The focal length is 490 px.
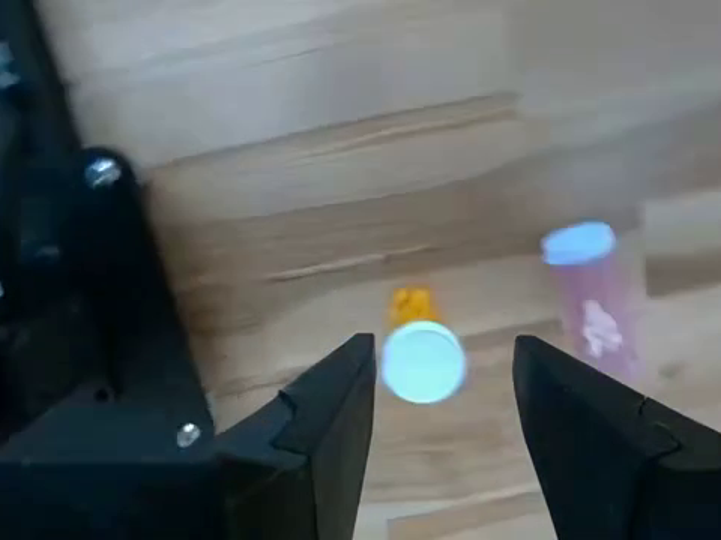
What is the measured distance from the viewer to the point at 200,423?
0.654ft

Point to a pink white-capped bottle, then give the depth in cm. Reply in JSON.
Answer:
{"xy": [591, 293], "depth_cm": 20.6}

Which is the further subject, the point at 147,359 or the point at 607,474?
the point at 147,359

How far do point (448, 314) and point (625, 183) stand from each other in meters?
0.09

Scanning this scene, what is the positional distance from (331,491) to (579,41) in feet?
0.62

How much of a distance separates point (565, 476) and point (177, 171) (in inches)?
7.00

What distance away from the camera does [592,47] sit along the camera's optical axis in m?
0.18

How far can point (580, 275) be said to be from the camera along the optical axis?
0.669ft

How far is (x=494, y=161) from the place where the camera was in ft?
0.64

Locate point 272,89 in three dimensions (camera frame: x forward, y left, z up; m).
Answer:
(0.191, 0.033, 0.070)

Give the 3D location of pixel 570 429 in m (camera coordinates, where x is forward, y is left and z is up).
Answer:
(0.075, -0.034, -0.026)

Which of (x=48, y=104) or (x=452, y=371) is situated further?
(x=48, y=104)

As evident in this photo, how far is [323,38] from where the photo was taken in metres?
0.19

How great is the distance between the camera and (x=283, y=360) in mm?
218

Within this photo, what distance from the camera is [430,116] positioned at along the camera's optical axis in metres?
0.19

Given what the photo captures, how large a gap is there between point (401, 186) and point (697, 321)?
0.15 metres

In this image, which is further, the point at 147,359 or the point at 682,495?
the point at 147,359

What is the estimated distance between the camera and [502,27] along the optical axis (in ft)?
0.60

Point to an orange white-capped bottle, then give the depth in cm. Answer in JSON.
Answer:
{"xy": [418, 348], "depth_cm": 15.1}
